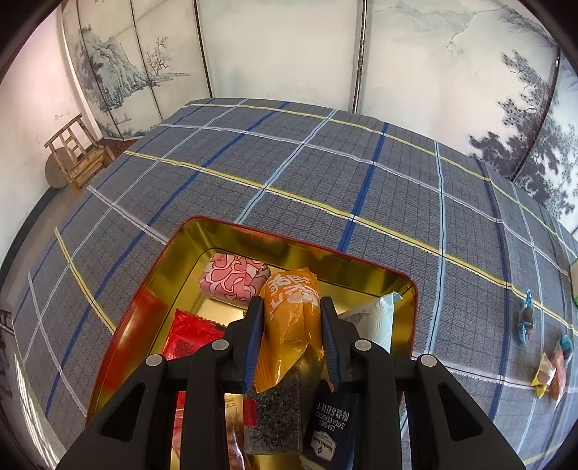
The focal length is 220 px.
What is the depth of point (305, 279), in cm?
12.8
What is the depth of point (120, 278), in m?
0.19
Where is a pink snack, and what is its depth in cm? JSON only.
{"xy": [233, 278], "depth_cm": 15.7}
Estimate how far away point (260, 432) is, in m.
0.10
